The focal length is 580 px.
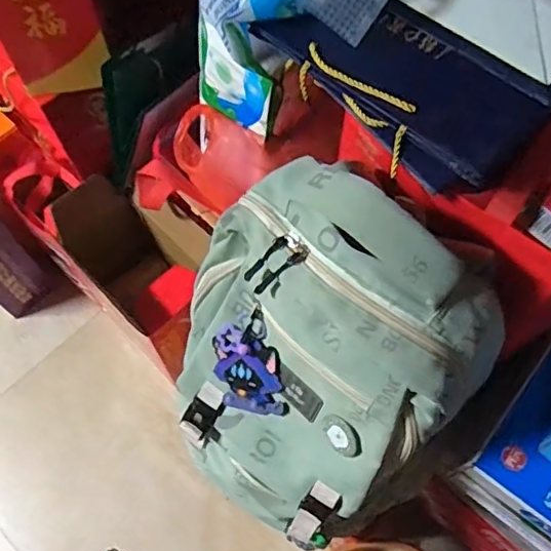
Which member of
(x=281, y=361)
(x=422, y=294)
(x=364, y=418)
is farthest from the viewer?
(x=281, y=361)

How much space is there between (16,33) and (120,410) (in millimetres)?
764

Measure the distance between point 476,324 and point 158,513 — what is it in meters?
0.90

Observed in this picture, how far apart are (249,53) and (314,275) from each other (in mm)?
260

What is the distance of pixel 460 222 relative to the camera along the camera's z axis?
19.66 inches

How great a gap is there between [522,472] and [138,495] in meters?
0.82

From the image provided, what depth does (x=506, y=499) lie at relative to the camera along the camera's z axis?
56.9 centimetres

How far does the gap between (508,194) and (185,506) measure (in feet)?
3.05

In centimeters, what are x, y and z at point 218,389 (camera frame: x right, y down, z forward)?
(-6.1, 12.1, 60.6)

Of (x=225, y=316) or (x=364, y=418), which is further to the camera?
(x=225, y=316)

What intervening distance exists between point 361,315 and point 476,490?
0.32 meters

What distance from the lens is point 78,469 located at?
119.1cm

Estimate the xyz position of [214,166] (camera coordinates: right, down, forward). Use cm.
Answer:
(-7.1, -12.7, 68.5)

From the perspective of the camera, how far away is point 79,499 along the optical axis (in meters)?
1.16

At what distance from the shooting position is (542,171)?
49.8 cm

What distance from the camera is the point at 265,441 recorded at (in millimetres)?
593

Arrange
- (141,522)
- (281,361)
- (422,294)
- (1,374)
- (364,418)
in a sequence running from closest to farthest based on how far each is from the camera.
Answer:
(422,294), (364,418), (281,361), (141,522), (1,374)

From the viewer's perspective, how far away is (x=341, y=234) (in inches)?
18.11

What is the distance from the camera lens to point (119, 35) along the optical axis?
0.88 m

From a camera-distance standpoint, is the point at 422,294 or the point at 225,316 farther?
the point at 225,316

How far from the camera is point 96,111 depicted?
0.91m

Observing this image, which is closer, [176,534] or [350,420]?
[350,420]

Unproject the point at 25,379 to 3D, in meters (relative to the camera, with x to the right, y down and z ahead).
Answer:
(-0.578, 0.240, 1.327)
